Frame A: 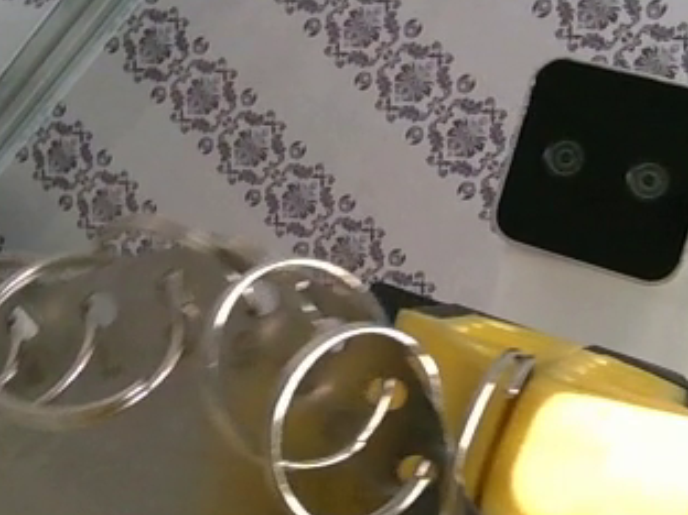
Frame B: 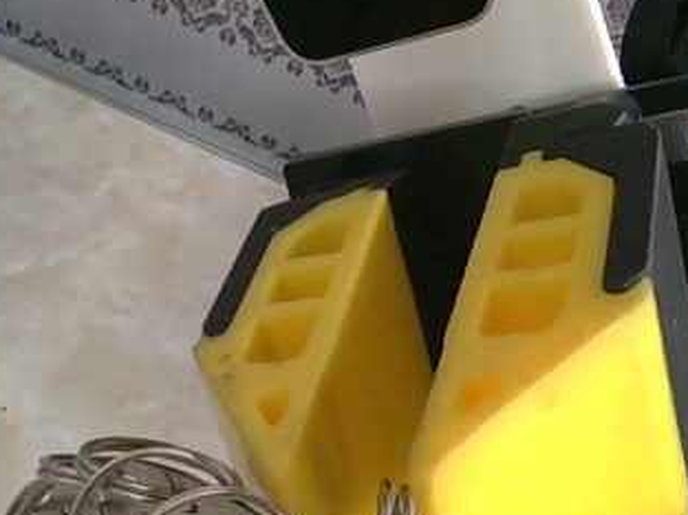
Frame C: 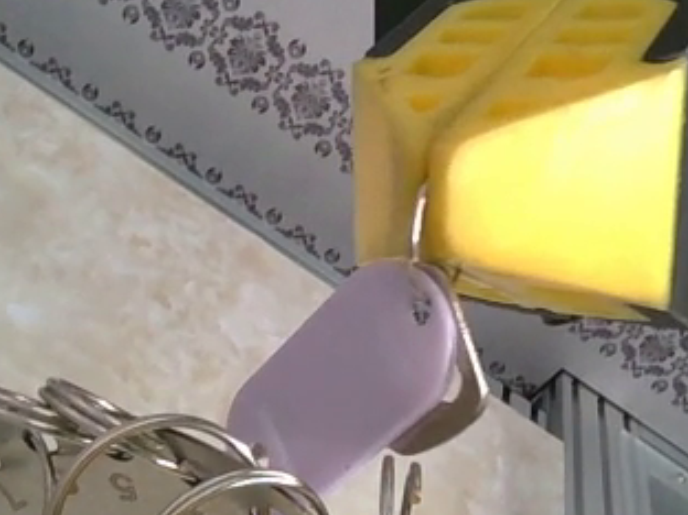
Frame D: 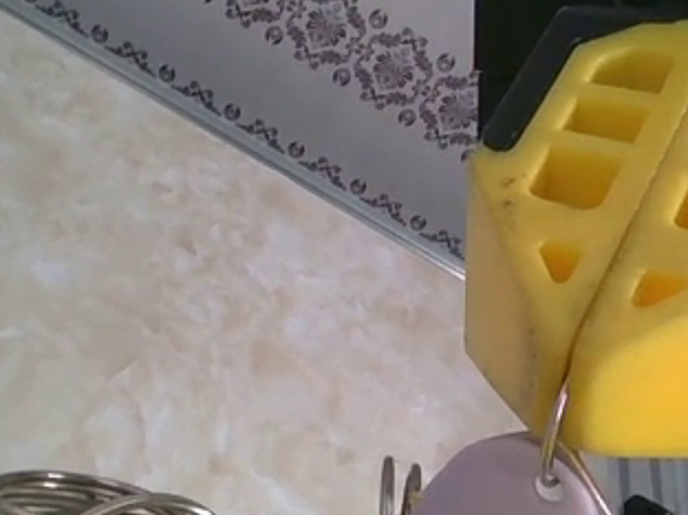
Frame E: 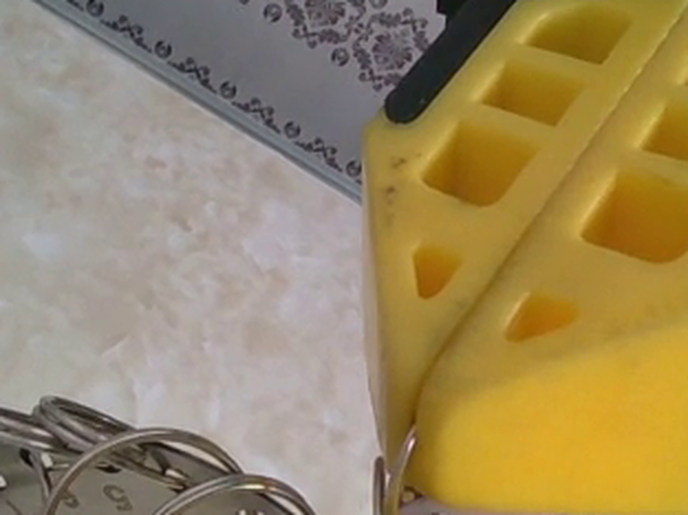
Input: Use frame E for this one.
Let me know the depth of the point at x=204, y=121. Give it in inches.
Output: The camera depth at the point at x=204, y=121 is 23.7 in.
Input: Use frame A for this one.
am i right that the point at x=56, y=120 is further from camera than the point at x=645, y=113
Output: Yes.
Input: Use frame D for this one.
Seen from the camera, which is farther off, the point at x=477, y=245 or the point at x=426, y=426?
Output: Between the point at x=477, y=245 and the point at x=426, y=426, the more distant from the lens is the point at x=426, y=426.
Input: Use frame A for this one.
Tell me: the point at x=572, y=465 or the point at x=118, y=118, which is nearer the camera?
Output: Comparing the point at x=572, y=465 and the point at x=118, y=118, the smaller distance from the camera belongs to the point at x=572, y=465.
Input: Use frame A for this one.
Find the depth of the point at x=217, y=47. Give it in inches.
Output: Along the camera's viewing axis, the point at x=217, y=47 is 28.5 in out.
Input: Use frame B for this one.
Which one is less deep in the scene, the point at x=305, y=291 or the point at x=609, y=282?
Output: Depth-wise, of the point at x=305, y=291 and the point at x=609, y=282, the nearer is the point at x=609, y=282.
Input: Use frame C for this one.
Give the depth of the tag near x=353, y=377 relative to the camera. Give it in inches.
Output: In camera coordinates, the tag near x=353, y=377 has a depth of 4.6 in.
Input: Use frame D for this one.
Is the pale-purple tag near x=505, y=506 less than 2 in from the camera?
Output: No.
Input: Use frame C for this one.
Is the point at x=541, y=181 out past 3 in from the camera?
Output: Yes.
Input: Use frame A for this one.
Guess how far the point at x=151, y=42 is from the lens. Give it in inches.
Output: The depth of the point at x=151, y=42 is 29.2 in.
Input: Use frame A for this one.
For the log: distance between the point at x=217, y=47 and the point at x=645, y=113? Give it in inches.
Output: The real-world distance between the point at x=217, y=47 and the point at x=645, y=113 is approximately 23.1 in.
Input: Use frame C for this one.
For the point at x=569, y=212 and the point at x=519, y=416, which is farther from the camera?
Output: Of the pair the point at x=569, y=212 and the point at x=519, y=416, the one farther out is the point at x=519, y=416.
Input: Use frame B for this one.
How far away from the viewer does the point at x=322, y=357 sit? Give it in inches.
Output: Measured from the camera, the point at x=322, y=357 is 4.7 in away.
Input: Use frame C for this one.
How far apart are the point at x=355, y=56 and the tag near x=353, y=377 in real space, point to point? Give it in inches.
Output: The distance separating the point at x=355, y=56 and the tag near x=353, y=377 is roughly 22.2 in.
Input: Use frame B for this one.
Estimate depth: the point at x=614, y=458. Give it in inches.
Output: The camera is separated from the point at x=614, y=458 by 4.1 in.
